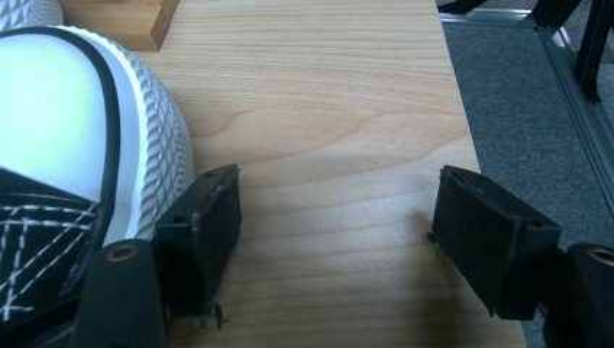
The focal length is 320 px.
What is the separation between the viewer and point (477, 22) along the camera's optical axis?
1.116 m

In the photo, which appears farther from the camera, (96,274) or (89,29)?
(89,29)

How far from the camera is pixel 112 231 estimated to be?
7.7 centimetres

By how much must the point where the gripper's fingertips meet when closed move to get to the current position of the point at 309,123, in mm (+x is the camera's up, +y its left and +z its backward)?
(27, 8, -18)

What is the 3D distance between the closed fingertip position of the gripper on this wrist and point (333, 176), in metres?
0.009

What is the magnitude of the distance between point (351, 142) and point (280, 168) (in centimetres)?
3.0

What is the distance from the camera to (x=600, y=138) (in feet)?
2.877

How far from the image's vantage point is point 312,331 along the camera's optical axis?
0.095 meters

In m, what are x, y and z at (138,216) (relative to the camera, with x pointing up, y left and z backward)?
(-0.011, 0.042, -0.079)

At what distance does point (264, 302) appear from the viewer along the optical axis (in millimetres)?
99

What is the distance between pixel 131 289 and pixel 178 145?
0.162ft

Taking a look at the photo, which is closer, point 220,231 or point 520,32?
point 220,231

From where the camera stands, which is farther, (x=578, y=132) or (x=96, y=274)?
(x=578, y=132)

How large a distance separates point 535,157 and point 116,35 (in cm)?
100.2

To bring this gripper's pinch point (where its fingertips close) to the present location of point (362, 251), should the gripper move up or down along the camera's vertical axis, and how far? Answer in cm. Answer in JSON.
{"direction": "down", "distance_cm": 2.0}

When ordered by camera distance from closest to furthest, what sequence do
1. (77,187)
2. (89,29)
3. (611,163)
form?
(77,187) < (89,29) < (611,163)

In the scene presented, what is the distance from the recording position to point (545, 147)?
2.844 ft

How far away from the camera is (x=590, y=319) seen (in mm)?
51

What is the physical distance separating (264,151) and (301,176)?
0.061ft

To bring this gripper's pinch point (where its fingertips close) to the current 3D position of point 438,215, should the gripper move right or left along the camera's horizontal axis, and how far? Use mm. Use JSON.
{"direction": "right", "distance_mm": 32}

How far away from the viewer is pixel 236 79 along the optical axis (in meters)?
0.142

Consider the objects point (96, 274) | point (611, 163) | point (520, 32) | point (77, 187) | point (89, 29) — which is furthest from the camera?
point (520, 32)

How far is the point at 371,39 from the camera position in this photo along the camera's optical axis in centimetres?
15.4

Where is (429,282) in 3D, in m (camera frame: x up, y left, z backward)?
(-0.035, -0.040, -0.101)

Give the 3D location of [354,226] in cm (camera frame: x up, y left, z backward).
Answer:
(-1.9, -1.7, -11.0)

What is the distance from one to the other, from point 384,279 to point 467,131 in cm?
7.1

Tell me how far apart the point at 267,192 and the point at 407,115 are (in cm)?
6.7
